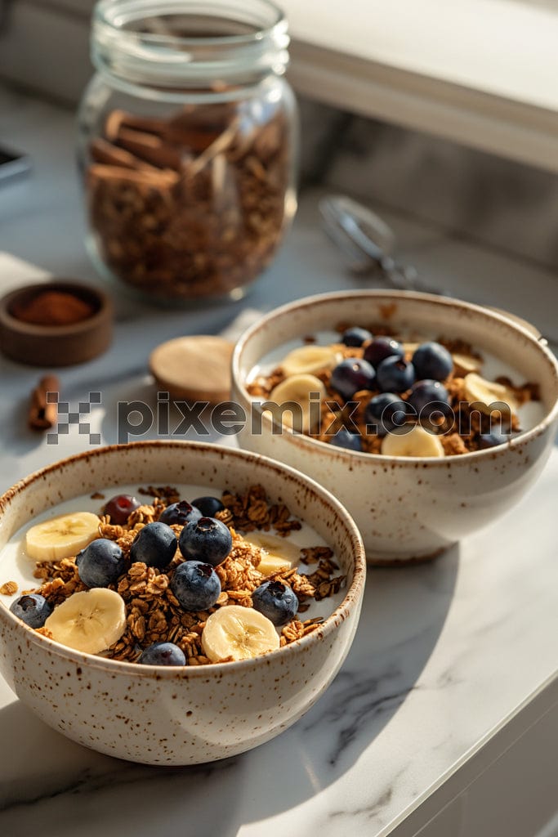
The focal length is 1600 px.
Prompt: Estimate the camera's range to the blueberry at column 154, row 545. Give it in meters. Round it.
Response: 0.67 meters.

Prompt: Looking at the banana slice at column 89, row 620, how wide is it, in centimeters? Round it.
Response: Around 3 centimeters, I'd say.

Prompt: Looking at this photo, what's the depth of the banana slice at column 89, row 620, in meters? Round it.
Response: 0.65 meters.

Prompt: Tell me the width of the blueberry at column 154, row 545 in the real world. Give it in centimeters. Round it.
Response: I'd estimate 2 centimeters.

